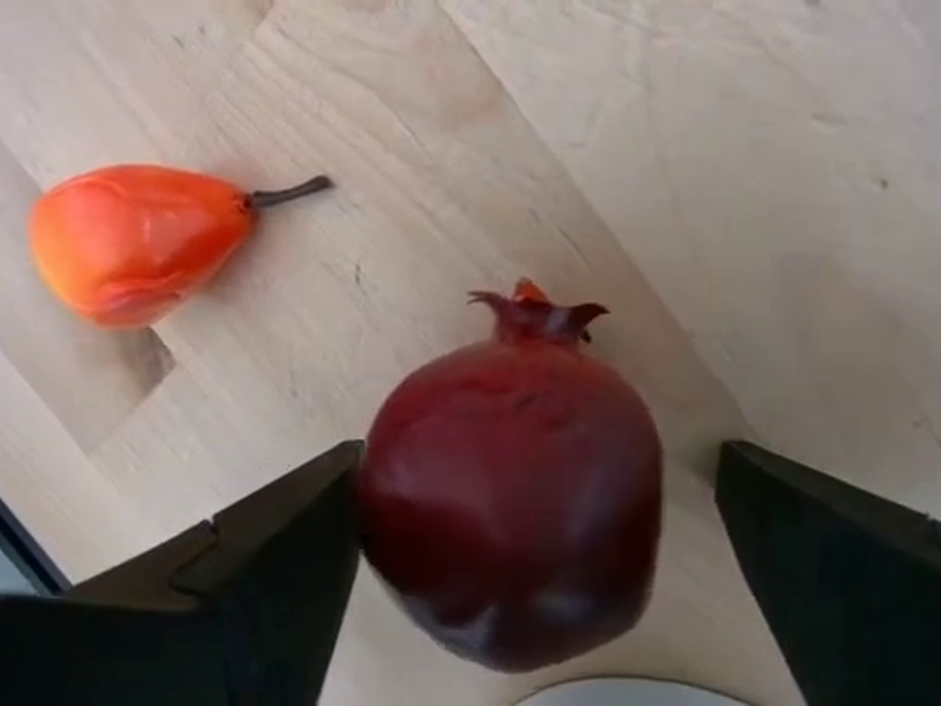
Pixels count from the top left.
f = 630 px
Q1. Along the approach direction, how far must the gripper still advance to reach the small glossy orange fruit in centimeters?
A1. 0.8

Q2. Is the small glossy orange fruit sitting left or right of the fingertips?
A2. left

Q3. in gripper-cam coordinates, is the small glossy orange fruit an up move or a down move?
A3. up

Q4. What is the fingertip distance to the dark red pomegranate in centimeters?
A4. 3.1

